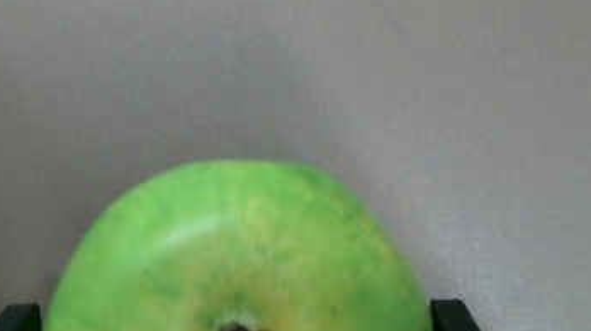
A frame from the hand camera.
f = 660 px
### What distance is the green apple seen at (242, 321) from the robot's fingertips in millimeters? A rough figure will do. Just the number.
50

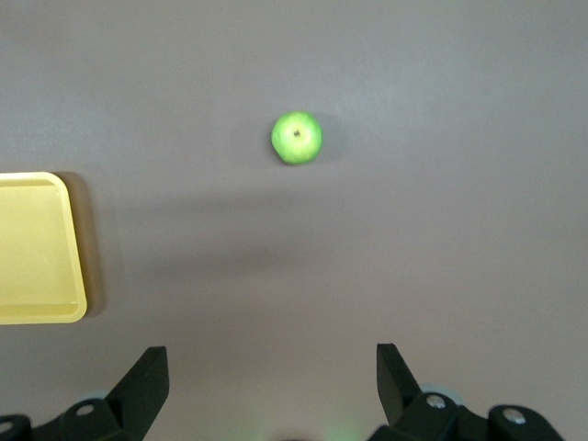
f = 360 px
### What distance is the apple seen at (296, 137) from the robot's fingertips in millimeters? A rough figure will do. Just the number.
385

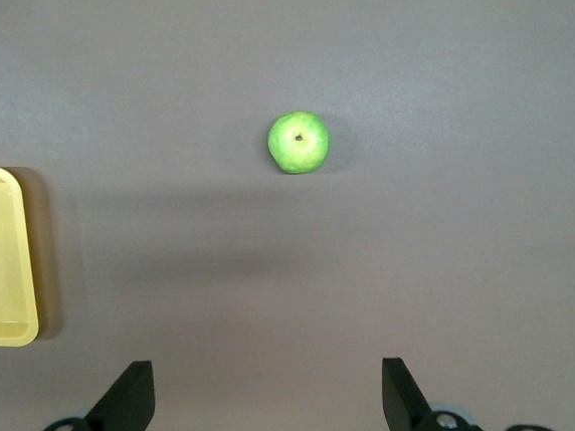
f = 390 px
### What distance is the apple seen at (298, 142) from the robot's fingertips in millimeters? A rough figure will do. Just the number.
331

